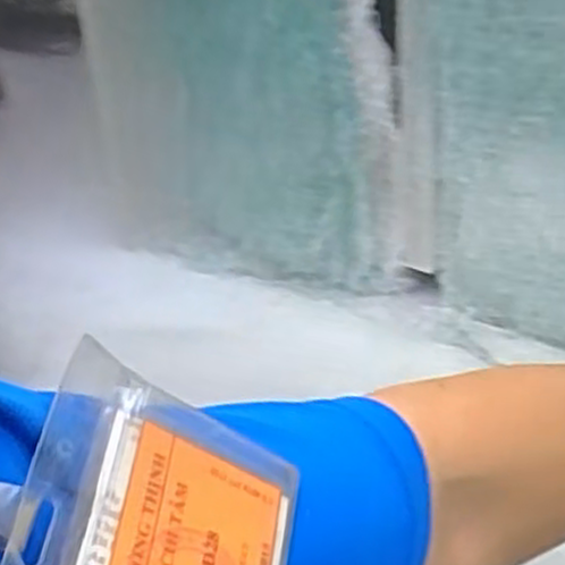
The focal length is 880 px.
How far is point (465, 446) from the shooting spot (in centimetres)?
32.1

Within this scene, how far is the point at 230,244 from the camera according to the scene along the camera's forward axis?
2.888 m

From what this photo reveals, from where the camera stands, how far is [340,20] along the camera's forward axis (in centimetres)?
226.5

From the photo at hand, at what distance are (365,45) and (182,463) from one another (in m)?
2.122

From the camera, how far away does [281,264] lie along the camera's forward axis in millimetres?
2775

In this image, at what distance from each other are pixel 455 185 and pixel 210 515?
2.108 metres

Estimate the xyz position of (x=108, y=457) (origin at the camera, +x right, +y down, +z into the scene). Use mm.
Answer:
(-43, 44, 219)

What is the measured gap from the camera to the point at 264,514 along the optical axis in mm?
249

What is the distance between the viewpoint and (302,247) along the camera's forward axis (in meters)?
2.676

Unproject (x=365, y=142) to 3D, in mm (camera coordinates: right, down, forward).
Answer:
(228, -378, 2425)

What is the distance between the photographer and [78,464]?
0.694 ft

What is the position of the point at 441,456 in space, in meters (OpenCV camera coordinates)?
(0.058, 0.064, 0.316)

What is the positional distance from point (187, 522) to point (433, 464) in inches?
4.53

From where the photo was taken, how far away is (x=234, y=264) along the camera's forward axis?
9.635 ft

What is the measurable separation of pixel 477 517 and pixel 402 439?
4.8 cm

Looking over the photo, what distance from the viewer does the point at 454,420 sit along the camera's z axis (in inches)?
12.91
